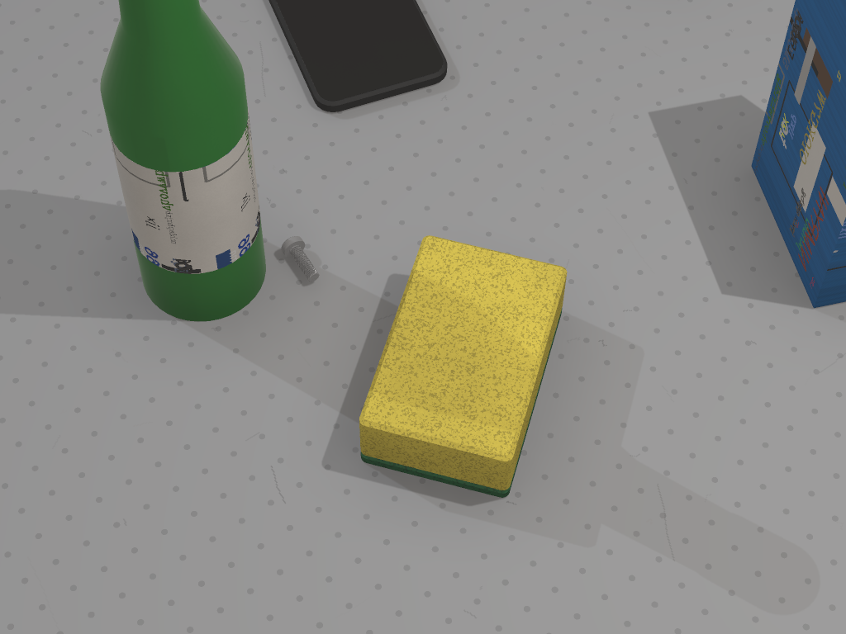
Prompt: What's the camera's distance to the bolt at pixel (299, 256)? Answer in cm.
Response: roughly 84.1 centimeters

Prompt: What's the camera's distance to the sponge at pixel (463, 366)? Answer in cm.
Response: roughly 77.5 centimeters

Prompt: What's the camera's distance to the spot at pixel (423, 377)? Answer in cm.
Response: roughly 77.1 centimeters

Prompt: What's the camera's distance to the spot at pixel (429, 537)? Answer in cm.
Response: roughly 76.9 centimeters

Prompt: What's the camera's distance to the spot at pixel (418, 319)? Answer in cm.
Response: roughly 78.8 centimeters

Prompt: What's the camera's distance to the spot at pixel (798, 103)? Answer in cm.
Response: roughly 80.4 centimeters

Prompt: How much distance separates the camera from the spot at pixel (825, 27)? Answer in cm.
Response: roughly 75.6 centimeters

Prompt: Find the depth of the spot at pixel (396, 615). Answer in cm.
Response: roughly 74.8 centimeters

